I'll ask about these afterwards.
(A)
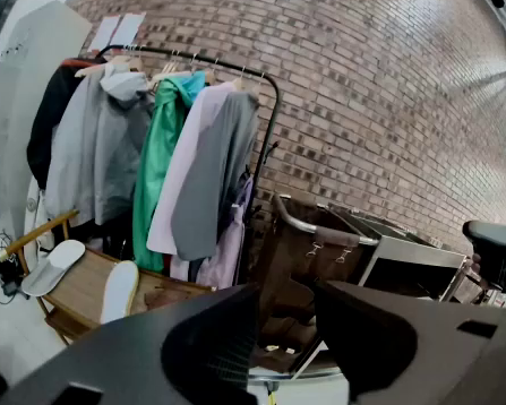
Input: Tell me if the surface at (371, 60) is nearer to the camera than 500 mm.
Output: no
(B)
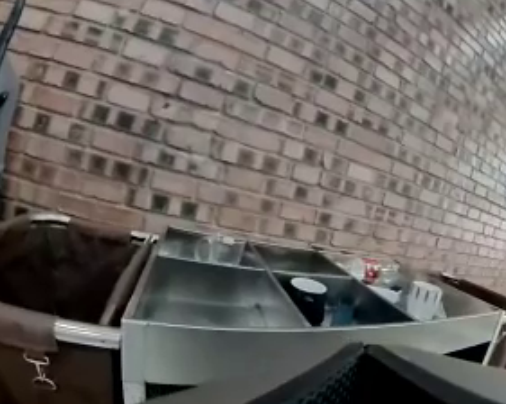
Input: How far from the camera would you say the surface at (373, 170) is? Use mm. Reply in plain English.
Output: 867 mm, roughly.
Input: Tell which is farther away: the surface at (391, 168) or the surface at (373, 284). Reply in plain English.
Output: The surface at (391, 168) sits farther back.
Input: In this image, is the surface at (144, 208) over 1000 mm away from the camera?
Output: no
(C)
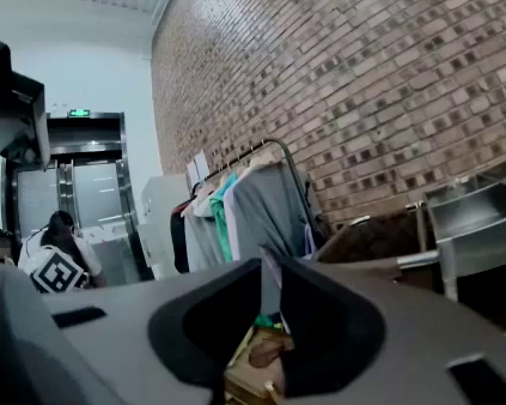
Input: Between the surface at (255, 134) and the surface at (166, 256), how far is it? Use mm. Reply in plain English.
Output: ~1546 mm
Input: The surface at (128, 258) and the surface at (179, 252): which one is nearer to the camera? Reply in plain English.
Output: Pretty sure it's the surface at (179, 252).
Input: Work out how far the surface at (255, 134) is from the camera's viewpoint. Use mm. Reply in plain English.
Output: Maybe 1145 mm.
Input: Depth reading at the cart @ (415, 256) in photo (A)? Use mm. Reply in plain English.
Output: About 451 mm.
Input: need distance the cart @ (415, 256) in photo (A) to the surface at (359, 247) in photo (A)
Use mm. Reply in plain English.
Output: Somewhere around 283 mm.
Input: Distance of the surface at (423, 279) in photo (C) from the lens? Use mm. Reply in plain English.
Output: 250 mm from the camera.
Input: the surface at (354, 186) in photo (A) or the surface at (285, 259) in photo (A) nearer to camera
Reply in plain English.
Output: The surface at (285, 259) in photo (A) sits closer.
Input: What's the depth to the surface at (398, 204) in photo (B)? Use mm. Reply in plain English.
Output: That's 909 mm.
